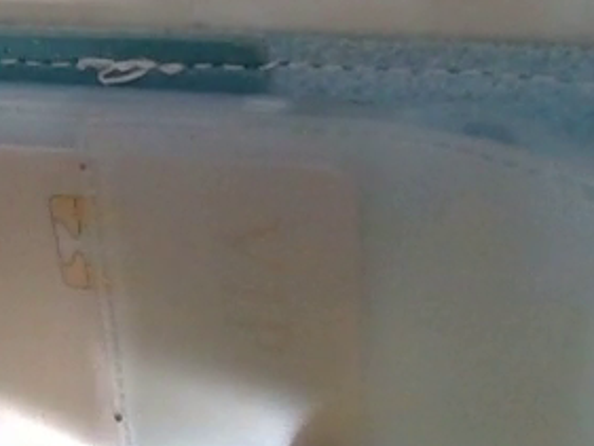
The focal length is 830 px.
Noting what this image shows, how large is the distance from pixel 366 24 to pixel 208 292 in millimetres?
34

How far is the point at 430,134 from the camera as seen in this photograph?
77 millimetres

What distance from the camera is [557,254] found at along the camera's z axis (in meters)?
0.076

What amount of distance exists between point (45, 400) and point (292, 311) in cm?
3.7

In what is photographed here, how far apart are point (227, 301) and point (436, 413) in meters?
0.025

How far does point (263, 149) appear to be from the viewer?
8.1cm

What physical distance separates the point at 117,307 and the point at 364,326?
29mm

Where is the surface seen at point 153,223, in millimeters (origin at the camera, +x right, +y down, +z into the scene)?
(-16, 0, 89)

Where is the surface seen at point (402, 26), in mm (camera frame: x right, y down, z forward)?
(9, -17, 75)

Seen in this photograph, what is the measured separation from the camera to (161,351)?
3.80 inches

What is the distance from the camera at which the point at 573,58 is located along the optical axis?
0.072m

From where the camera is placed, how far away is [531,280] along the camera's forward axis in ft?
0.264

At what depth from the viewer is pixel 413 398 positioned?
0.298 ft

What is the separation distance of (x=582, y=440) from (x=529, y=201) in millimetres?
28

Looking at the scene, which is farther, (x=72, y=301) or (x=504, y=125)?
(x=72, y=301)

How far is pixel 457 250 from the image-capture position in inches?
3.21

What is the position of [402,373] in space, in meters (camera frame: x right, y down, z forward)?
(0.011, 0.016, 0.090)

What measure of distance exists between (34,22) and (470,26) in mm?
43

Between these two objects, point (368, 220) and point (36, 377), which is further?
point (36, 377)

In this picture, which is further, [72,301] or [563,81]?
[72,301]

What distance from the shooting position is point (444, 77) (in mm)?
75
